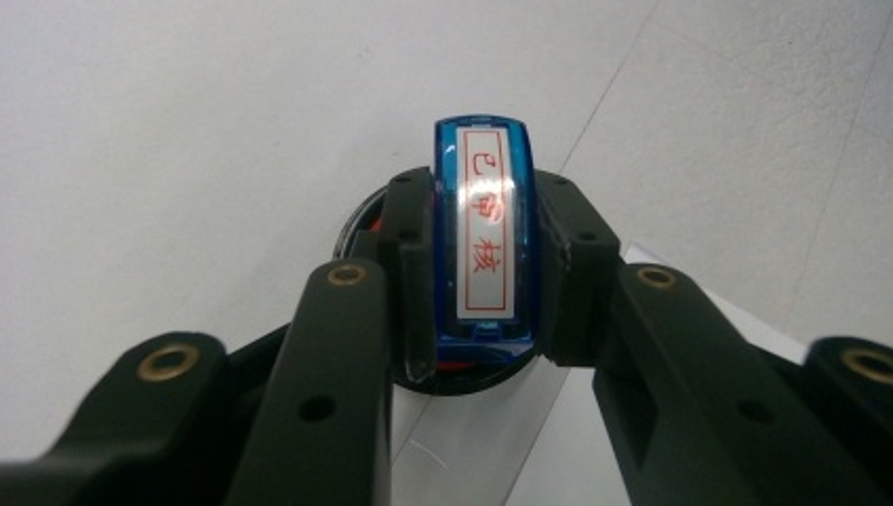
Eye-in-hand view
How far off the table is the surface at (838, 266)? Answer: about 0 mm
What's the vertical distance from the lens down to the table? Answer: about 144 mm
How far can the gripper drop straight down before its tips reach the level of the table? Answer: about 44 mm
